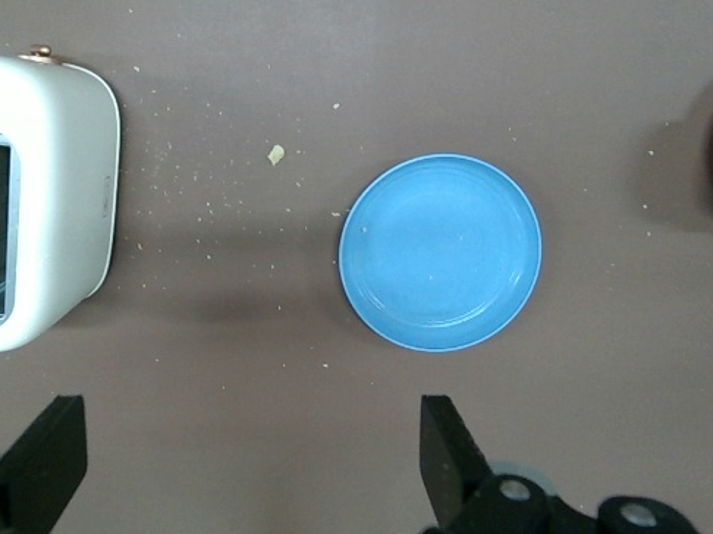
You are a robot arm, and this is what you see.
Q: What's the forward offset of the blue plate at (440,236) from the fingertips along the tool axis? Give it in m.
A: It's 0.404 meters.
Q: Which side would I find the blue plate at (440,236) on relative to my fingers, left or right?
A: I'm going with right.
